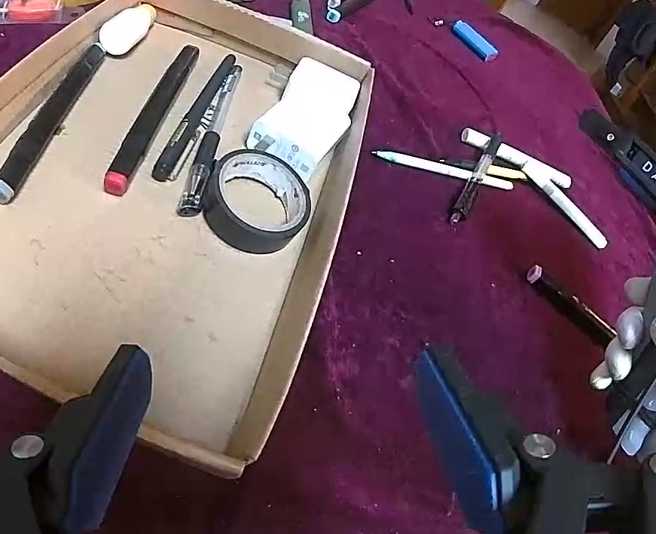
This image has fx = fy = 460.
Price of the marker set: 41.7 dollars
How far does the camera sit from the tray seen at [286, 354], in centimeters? 20.0 centimeters
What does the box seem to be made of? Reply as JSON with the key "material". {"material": "cardboard"}
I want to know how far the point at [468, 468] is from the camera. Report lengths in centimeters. 8.3 centimeters
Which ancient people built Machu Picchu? Machu Picchu was built by the Inca.
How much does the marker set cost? The marker set costs 41.7 dollars.
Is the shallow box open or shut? The shallow box is open at the top.
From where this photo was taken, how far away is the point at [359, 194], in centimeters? 31.6 centimeters
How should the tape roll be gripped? Gently, by its outer edges.
